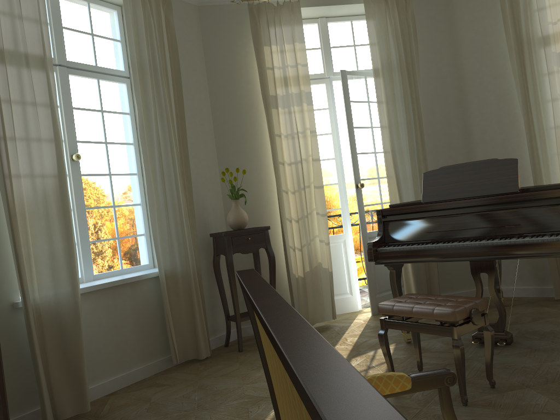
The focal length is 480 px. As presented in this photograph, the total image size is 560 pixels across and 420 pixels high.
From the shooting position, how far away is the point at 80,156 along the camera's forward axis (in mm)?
4045

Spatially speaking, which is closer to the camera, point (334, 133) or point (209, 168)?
point (209, 168)

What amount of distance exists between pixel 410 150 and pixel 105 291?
337 cm

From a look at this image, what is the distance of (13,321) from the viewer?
3.30 metres

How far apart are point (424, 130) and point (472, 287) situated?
1.85 m

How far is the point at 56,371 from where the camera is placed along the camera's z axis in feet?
10.9

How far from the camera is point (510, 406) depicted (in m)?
2.70

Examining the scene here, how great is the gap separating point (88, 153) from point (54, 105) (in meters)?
0.84

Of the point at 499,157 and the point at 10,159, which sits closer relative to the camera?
the point at 10,159

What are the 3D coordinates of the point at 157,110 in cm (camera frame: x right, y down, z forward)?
(-108, -88, 428)

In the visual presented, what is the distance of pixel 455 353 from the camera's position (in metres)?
2.77

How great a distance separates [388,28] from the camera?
17.0 feet

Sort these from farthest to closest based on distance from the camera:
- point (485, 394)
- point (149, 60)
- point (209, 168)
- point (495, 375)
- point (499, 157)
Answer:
1. point (499, 157)
2. point (209, 168)
3. point (149, 60)
4. point (495, 375)
5. point (485, 394)

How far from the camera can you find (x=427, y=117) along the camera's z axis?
17.8ft

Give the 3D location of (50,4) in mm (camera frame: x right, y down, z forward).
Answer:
(-1927, -1721, 4064)

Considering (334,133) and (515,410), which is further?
(334,133)

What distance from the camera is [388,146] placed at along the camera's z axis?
515 cm

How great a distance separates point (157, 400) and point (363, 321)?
2.33 meters

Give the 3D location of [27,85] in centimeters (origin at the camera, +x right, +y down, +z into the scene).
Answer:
(-176, -87, 338)

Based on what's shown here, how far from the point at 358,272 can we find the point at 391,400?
32.3 feet

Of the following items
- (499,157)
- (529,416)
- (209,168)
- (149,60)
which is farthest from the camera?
(499,157)

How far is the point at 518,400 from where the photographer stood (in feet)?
9.07

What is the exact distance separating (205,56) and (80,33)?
1.27 metres
